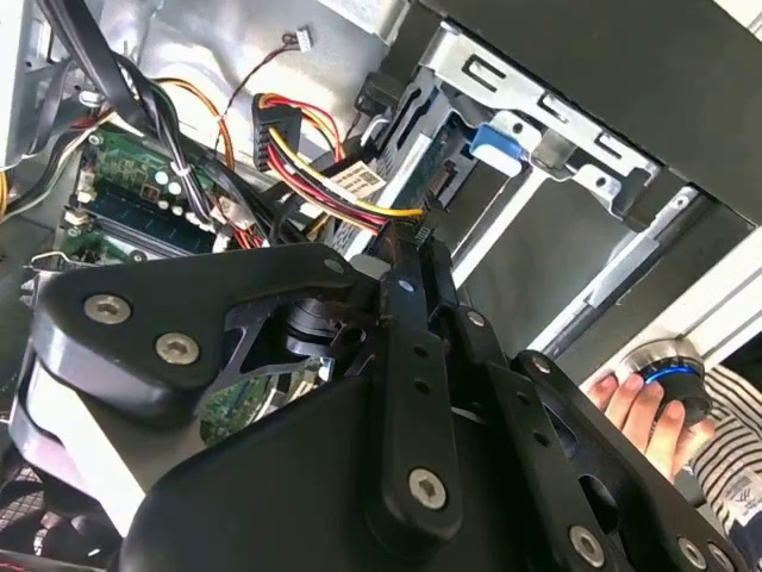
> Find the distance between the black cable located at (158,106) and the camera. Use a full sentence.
Relative to the camera, the black cable located at (158,106) sits at a depth of 0.219 metres.
